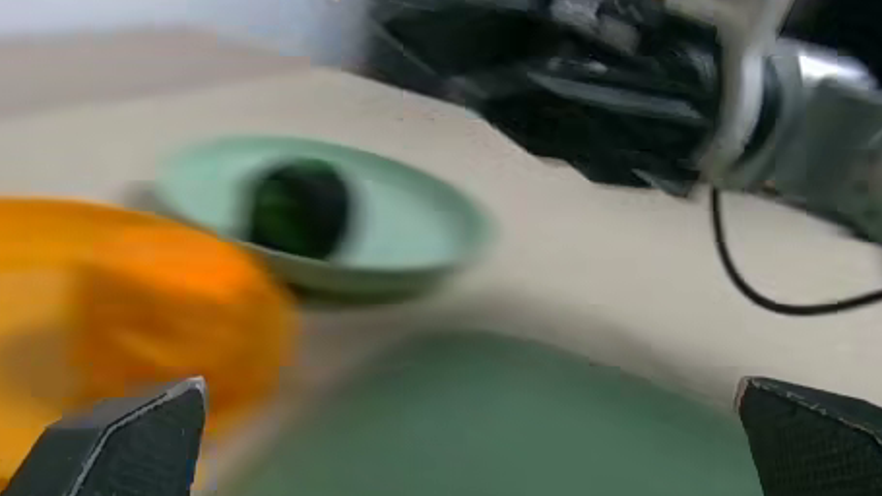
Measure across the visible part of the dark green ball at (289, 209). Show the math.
Actual size ≈ 5.4 cm
Endpoints: (243, 209), (349, 209)
Apparent size = 349 - 243 = 106 px
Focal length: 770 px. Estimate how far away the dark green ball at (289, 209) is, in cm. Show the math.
Depth = focal length × actual size / apparent size = 770 × 5.4 / 106 = 39.2 cm
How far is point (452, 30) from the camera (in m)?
0.274
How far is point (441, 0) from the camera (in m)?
0.270
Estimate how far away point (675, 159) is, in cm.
28.3
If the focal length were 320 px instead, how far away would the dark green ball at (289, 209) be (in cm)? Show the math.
Depth = focal length × actual size / apparent size = 320 × 5.4 / 106 = 16.3 cm
